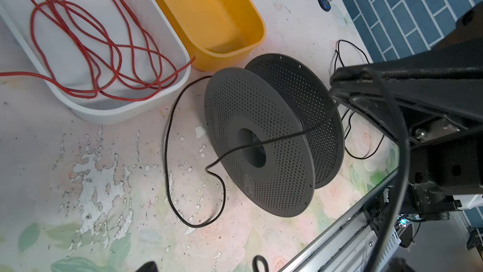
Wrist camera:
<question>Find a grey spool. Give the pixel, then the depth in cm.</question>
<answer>(236, 111), 29.3 centimetres</answer>
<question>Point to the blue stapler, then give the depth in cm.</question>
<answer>Not in frame.</answer>
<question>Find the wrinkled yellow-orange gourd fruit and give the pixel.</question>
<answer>Not in the image.</answer>
